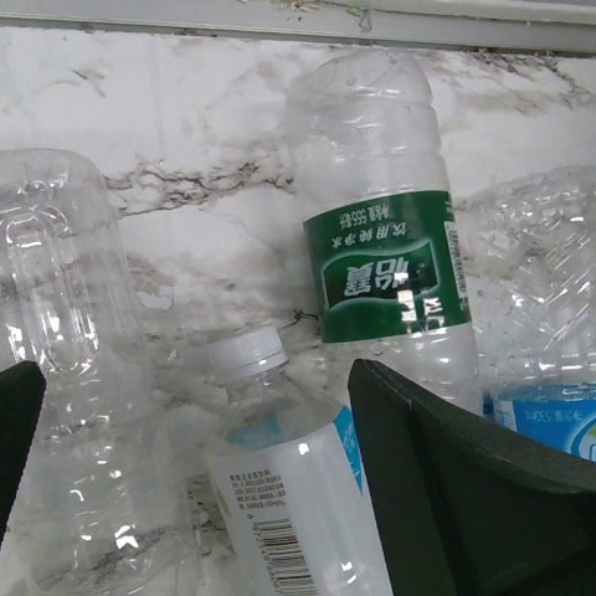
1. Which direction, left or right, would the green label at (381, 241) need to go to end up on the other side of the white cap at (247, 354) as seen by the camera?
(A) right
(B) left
B
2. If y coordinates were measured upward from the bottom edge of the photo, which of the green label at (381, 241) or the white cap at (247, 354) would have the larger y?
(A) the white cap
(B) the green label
B
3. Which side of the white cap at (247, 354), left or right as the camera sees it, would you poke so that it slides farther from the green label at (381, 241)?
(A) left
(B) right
B
